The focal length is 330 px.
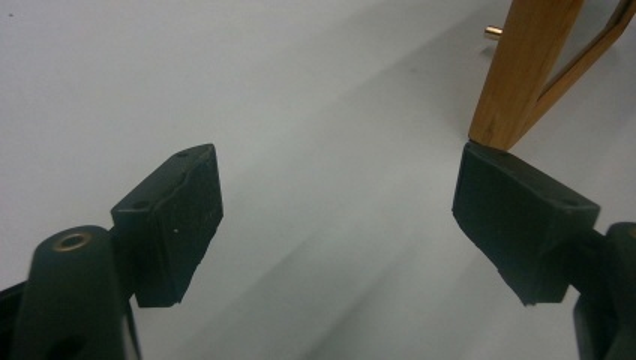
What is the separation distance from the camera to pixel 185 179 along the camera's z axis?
80 millimetres

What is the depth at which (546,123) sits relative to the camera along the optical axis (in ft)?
0.612

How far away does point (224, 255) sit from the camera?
0.127m

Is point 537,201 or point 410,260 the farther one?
point 410,260

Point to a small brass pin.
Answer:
(492,30)

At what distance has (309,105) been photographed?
0.181m

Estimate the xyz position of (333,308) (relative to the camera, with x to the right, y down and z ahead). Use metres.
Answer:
(0.006, 0.047, 0.119)

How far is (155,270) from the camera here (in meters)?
0.070

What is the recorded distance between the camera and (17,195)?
13.6 cm

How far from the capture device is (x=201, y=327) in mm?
112

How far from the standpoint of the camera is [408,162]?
162mm

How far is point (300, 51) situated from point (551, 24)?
0.134 m

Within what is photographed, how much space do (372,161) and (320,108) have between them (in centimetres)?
4.4

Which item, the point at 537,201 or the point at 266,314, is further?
the point at 266,314

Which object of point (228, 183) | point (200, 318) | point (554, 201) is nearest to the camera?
point (554, 201)

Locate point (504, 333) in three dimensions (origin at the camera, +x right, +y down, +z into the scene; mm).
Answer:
(68, 56, 118)

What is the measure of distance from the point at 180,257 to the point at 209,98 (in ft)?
0.404

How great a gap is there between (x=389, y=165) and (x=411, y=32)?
12.8cm
